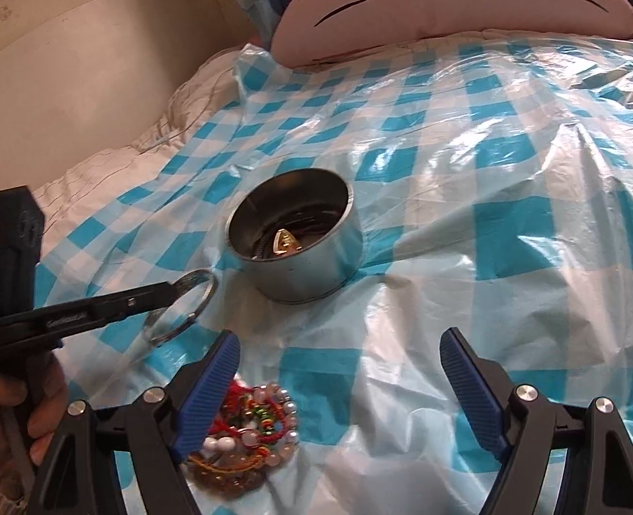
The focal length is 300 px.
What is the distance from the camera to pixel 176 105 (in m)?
0.730

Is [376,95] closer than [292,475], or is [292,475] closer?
[292,475]

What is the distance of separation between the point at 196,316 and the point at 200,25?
1.199m

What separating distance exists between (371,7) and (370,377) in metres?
0.841

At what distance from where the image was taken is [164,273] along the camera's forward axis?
306 mm

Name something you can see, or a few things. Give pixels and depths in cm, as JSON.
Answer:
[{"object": "blue-and-white checked plastic sheet", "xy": [508, 232], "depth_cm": 15.5}, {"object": "tin", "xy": [309, 271], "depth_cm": 19.0}]

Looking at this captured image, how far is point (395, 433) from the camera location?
0.384 ft

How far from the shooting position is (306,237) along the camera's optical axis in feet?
0.814

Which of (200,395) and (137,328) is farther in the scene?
(137,328)

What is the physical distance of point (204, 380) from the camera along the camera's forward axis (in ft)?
0.278

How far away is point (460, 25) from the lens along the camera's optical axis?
515mm

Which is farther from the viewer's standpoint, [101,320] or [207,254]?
[207,254]

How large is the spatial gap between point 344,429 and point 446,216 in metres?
0.152

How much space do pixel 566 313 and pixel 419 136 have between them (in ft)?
0.784

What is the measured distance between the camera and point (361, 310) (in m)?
0.179

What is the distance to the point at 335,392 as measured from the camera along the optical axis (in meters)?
0.143

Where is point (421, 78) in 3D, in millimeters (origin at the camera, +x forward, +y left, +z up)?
(457, -189, 334)

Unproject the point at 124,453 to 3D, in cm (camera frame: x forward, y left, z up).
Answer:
(13.1, 12.7, -12.5)
